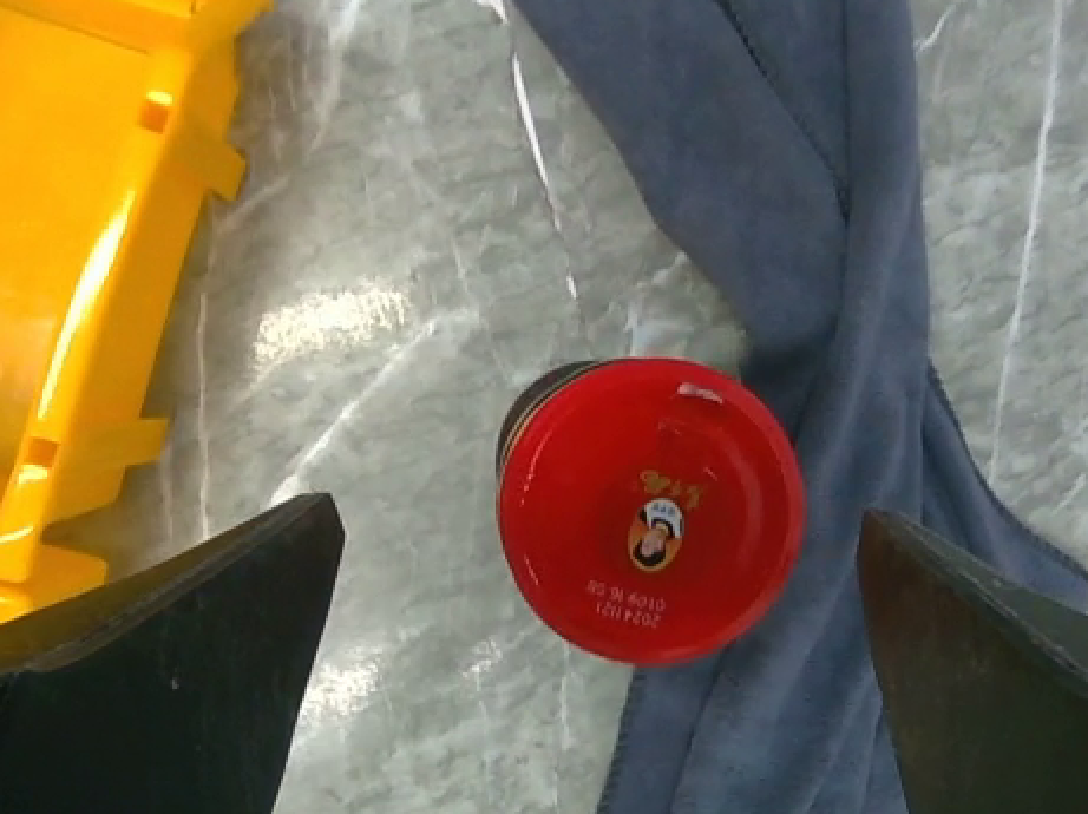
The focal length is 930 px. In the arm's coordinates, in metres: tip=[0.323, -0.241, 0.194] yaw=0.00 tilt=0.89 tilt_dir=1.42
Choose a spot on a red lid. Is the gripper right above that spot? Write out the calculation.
Red lid: pixel (650, 480)
Going straight down, the gripper lands at: (569, 498)
Gap right in the picture: about 0.017 m
Gap up in the picture: about 0.004 m
Picture right, in the arm's axes = (cos(yaw), sin(yaw)) = (cos(0.00), sin(0.00)) = (1.000, 0.000)
Picture up, in the arm's axes = (-sin(yaw), cos(yaw)) = (0.000, 1.000)
Move = gap right * picture right + gap up * picture up = 0.017 * (1.000, 0.000) + 0.004 * (0.000, 1.000) = (0.017, 0.004) m
Target = tip + move = (0.323, -0.241) + (0.017, 0.004) = (0.340, -0.237) m
Distance to move = sqrt(0.017^2 + 0.004^2) = 0.017 m
Lined up (within 0.02 m)? 0.017 < 0.02, so yes
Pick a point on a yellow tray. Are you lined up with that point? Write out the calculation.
Yellow tray: pixel (57, 55)
Going straight down, the gripper lands at: (569, 498)
Gap right in the picture: about -0.152 m
Gap up in the picture: about 0.130 m
Picture right, in the arm's axes = (cos(yaw), sin(yaw)) = (cos(0.00), sin(0.00)) = (1.000, 0.000)
Picture up, in the arm's axes = (-sin(yaw), cos(yaw)) = (0.000, 1.000)
Move = gap right * picture right + gap up * picture up = -0.152 * (1.000, 0.000) + 0.130 * (0.000, 1.000) = (-0.152, 0.130) m
Target = tip + move = (0.323, -0.241) + (-0.152, 0.130) = (0.171, -0.111) m
Distance to move = sqrt((-0.152)^2 + 0.130^2) = 0.200 m
Lined up (within 0.02 m)? 0.200 >= 0.02, so no
